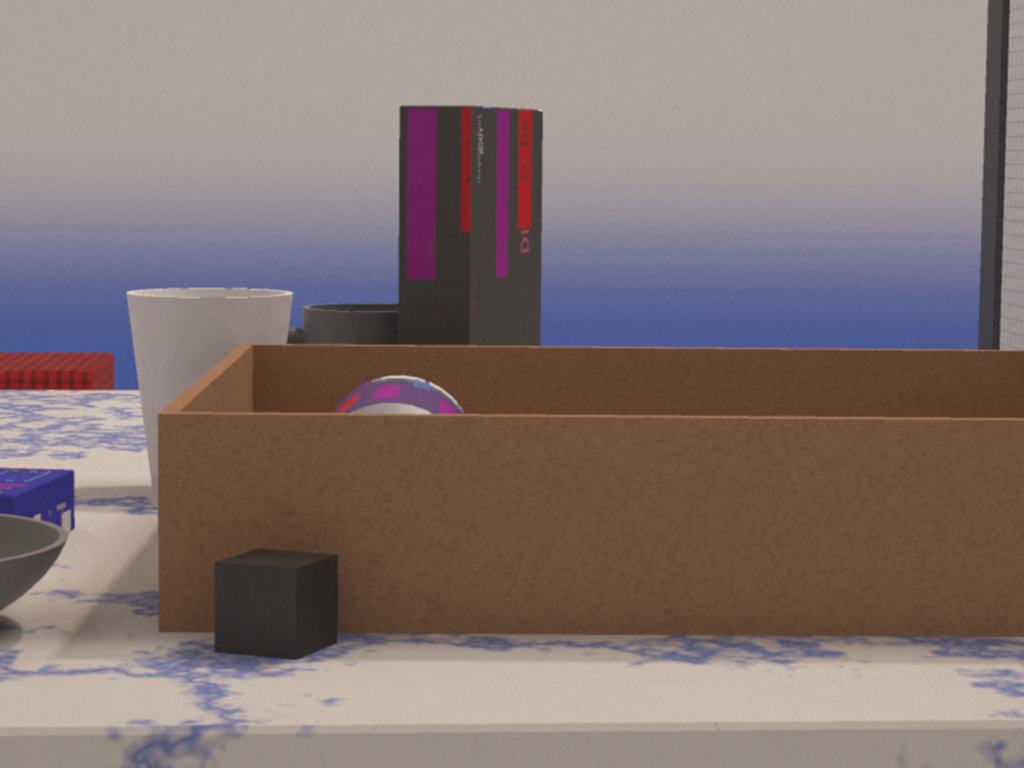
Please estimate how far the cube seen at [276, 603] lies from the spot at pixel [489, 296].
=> 0.409 m
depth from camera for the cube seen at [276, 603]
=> 0.766 m
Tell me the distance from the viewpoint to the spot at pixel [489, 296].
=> 1.154 m
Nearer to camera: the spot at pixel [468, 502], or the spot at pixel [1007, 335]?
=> The spot at pixel [468, 502]
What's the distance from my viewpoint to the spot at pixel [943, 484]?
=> 0.808 m
